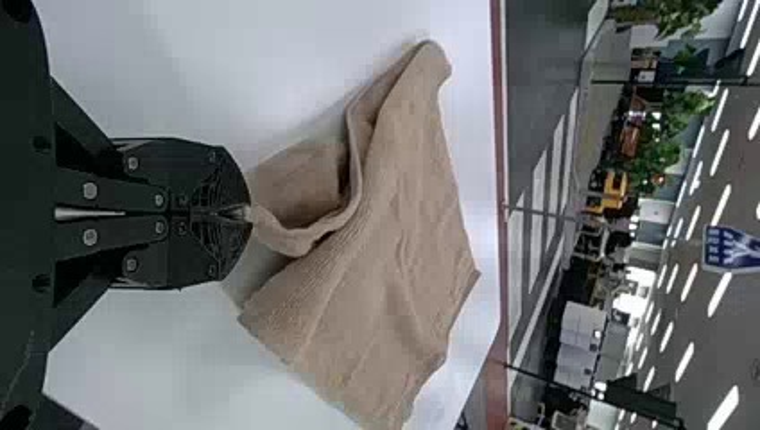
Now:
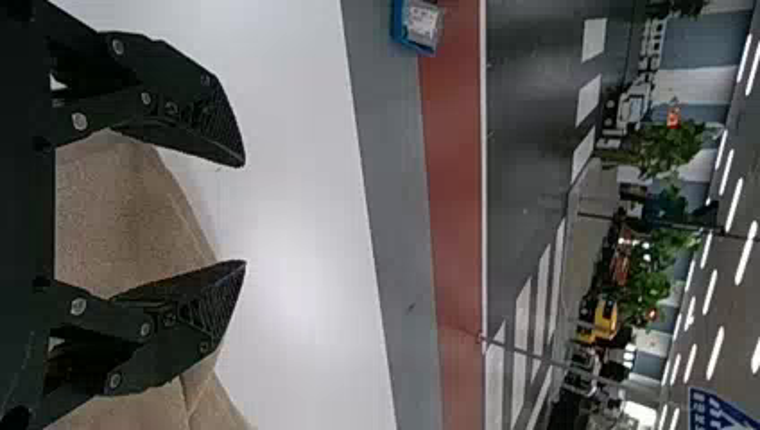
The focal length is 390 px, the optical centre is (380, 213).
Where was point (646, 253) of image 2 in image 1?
[656, 122]
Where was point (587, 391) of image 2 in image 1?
[595, 257]
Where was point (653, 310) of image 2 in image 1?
[661, 177]
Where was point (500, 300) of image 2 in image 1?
[520, 170]
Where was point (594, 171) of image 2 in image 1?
[608, 33]
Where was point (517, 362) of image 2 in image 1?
[534, 233]
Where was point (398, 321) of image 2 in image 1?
hidden
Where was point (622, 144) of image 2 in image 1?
[639, 0]
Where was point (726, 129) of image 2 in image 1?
out of view
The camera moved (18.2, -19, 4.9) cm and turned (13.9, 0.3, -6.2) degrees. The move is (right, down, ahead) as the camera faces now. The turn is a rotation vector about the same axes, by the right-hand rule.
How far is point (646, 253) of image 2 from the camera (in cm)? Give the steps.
In image 1: (656, 122)
Lens distortion: small
Corrected for the turn = (656, 122) rotated by (-13.9, -0.3, 6.2) degrees = (651, 248)
Parallax in x = 651 − 646 = 5 px, too small to triangulate
Depth by eye ≈ 1071.6 cm
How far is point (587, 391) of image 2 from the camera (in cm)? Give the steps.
In image 1: (595, 257)
Lens distortion: small
Corrected for the turn = (595, 257) rotated by (-13.9, -0.3, 6.2) degrees = (595, 382)
Parallax in y = 382 − 391 = -9 px, too small to triangulate
Depth by eye ≈ 792.0 cm
